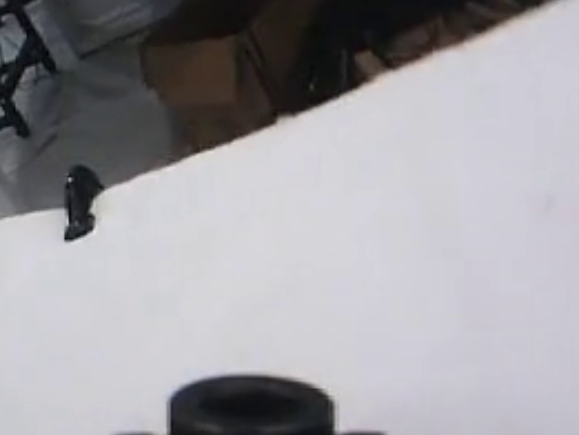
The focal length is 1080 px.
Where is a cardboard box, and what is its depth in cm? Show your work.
Pixel: (218, 61)
Opposite edges: (155, 90), (314, 10)
Span in the image = sqrt((314 - 155)^2 + (90 - 10)^2) = 178 px
Actual span: about 37.8 cm
Distance from the camera = focal length * actual span / span in the image = 1080 * 37.8 / 178 = 229.3 cm
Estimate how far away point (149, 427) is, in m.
0.56
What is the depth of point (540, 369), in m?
0.49
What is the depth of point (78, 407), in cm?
60.0
